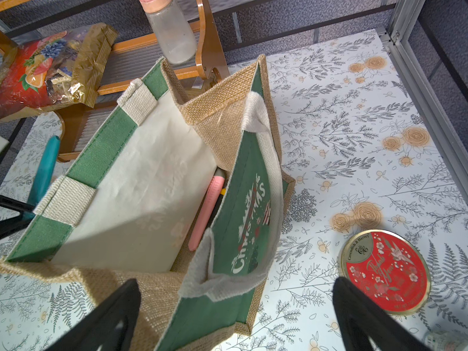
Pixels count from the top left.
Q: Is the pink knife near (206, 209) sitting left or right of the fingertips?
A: Left for the pink knife near (206, 209).
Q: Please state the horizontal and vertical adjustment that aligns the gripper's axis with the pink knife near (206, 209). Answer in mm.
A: The gripper should go 57mm to the left and 136mm down.
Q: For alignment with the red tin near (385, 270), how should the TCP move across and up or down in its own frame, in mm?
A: The in-plane displacement from the gripper axis to the red tin near (385, 270) amounts to 200mm to the right and 133mm down.
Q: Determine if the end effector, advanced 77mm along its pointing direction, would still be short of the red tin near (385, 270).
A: yes
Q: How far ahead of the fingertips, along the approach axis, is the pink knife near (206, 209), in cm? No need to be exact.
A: 25cm or so.
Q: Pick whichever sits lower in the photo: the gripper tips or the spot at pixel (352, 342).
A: The spot at pixel (352, 342) is lower in the photo.
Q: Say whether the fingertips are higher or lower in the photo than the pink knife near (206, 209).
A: In the photo, the fingertips appear lower than the pink knife near (206, 209).
